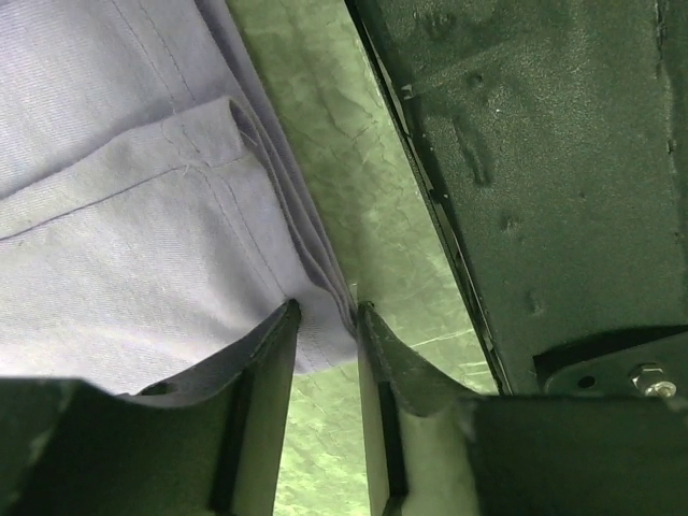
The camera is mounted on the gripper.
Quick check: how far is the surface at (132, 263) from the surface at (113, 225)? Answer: 0.015 m
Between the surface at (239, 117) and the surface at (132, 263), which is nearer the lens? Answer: The surface at (239, 117)
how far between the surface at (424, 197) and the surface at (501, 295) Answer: 0.047 m
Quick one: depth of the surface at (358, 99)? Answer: 0.117 m
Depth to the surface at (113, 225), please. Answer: 0.137 m
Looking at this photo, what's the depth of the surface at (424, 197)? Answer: 0.131 m
